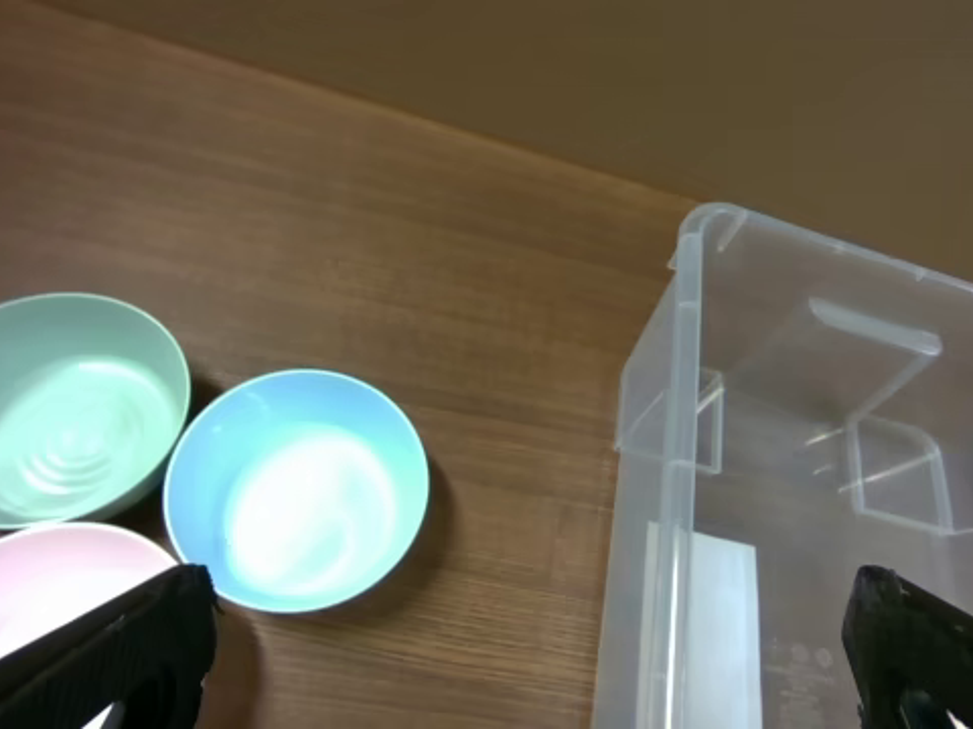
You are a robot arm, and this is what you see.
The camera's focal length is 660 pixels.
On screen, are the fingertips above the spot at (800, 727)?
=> yes
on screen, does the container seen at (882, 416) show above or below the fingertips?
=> above
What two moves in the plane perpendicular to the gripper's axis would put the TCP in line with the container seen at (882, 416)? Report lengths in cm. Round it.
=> right by 24 cm, then down by 16 cm
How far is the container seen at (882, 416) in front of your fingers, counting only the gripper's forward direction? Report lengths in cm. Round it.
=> approx. 33 cm
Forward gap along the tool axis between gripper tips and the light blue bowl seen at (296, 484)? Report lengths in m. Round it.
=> approx. 0.22 m
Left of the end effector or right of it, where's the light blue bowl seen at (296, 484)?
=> left
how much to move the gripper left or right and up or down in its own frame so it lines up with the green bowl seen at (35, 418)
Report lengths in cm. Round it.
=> left by 26 cm, then down by 10 cm
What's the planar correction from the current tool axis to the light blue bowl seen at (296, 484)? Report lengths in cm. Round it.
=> left by 13 cm, then down by 14 cm
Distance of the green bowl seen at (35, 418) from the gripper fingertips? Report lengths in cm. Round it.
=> approx. 36 cm
